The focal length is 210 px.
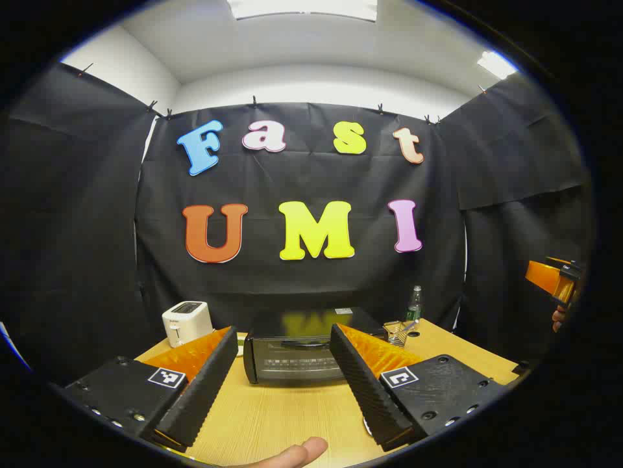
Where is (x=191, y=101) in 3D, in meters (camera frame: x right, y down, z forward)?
(-0.757, -1.023, 0.937)

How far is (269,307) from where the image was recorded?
2.578 feet

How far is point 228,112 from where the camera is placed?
35.07 inches

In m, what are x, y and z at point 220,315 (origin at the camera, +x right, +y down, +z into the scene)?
(-0.374, 0.393, 0.752)

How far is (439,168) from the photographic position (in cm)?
96.7

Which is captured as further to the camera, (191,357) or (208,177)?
(208,177)

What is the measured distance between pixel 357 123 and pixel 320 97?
350 millimetres

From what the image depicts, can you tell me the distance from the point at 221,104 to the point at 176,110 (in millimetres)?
331

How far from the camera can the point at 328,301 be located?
82.4cm

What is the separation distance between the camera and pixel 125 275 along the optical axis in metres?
0.597

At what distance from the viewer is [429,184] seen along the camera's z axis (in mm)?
948

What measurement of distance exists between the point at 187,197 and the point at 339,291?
821 millimetres

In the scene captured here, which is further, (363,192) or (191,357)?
(363,192)

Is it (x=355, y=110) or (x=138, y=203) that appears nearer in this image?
(x=138, y=203)

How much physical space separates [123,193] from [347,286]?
3.603 ft

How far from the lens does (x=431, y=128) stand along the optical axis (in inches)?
40.03

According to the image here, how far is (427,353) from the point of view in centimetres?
46.0

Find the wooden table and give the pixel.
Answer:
[278, 422]
